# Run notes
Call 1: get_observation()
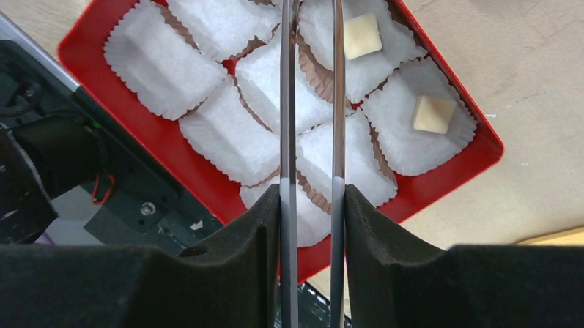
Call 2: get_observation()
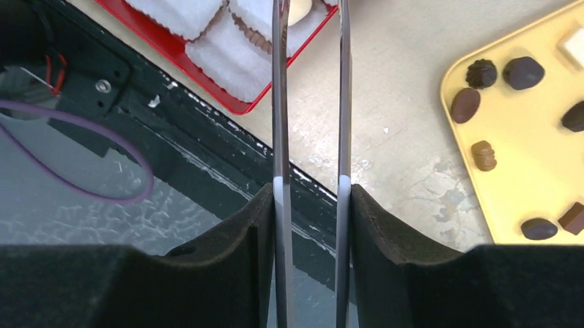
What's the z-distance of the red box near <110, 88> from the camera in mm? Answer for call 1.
237 mm.
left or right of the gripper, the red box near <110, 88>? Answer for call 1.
Left.
